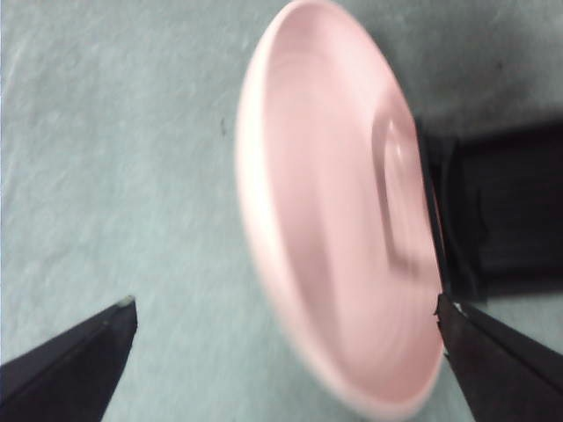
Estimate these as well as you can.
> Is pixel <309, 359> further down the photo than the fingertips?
Yes.
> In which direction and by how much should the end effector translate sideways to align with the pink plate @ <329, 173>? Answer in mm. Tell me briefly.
24 mm right or so.
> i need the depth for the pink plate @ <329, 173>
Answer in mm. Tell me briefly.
Close to 238 mm.
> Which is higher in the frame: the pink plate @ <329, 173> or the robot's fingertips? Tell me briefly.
In the frame, the pink plate @ <329, 173> appears higher than the robot's fingertips.
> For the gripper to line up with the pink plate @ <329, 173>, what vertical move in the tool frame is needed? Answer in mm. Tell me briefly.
Nudge it 9 mm up.
